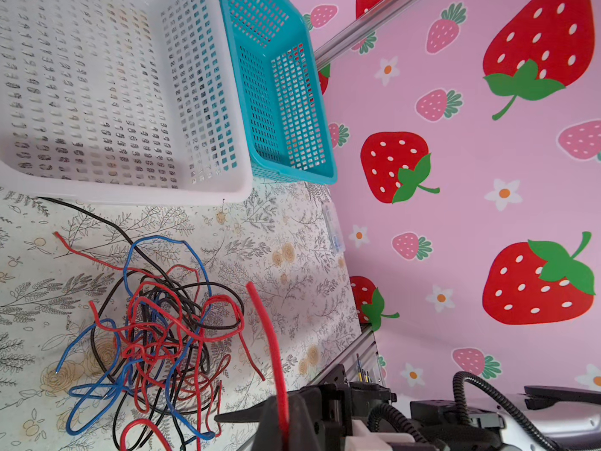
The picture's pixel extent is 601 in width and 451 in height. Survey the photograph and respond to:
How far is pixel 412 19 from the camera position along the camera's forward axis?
72.9cm

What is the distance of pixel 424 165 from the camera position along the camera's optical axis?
72.6 cm

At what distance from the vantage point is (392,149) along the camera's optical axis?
767mm

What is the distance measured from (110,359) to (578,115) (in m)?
0.84

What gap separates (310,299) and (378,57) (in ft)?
1.99

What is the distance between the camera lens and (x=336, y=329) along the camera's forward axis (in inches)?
26.36

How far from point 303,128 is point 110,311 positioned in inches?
19.12

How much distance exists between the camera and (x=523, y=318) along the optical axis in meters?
0.63

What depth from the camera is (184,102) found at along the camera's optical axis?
1.376ft

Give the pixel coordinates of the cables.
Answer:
(162, 332)

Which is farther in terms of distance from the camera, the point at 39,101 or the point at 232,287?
the point at 232,287

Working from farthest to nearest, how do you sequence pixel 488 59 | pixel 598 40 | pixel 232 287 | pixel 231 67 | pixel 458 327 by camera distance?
pixel 458 327 → pixel 488 59 → pixel 598 40 → pixel 232 287 → pixel 231 67

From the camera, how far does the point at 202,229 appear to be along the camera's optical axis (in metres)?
0.43

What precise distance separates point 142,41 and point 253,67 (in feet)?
0.85

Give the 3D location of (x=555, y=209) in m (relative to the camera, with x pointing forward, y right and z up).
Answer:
(0.594, 0.500, 0.028)

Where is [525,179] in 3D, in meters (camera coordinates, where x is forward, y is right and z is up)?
(0.619, 0.459, 0.086)

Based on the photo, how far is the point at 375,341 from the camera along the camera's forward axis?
0.82 m

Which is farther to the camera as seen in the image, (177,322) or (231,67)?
(231,67)
